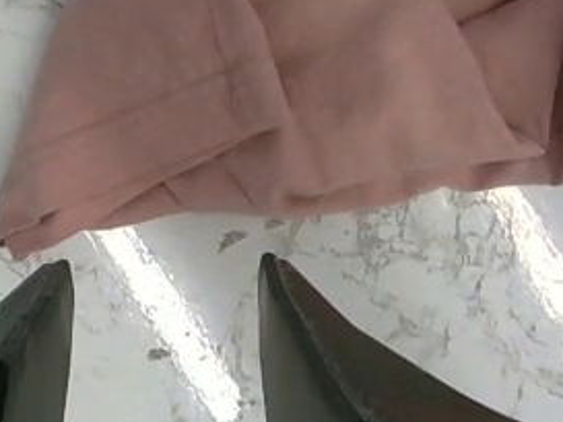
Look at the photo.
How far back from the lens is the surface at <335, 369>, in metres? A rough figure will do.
Approximately 0.10 m.
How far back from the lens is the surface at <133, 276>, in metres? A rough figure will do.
Approximately 0.36 m.
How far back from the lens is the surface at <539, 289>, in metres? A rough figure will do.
Approximately 0.39 m.
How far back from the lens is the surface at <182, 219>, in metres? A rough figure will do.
Approximately 0.36 m.
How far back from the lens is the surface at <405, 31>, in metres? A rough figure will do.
Approximately 0.31 m.
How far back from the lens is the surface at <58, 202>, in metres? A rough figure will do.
Approximately 0.32 m.
